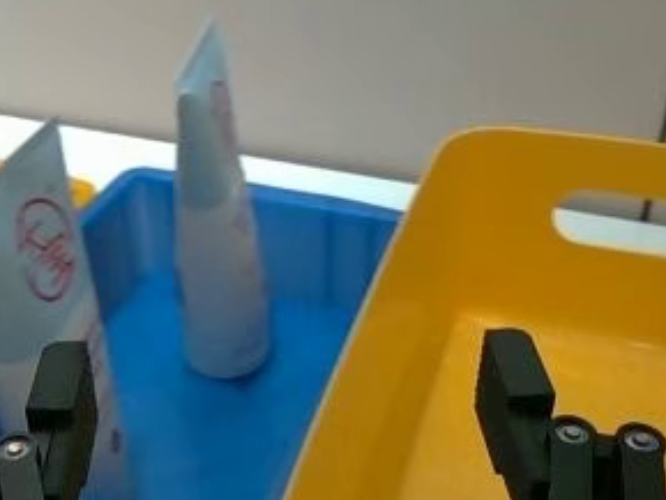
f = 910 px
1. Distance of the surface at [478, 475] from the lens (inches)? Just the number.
15.2
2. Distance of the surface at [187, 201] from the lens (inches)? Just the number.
15.2
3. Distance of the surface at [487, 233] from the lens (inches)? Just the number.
17.4
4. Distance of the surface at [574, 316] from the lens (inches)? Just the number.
17.7
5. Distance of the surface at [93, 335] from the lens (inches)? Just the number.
13.6
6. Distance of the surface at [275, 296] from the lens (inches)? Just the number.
19.7
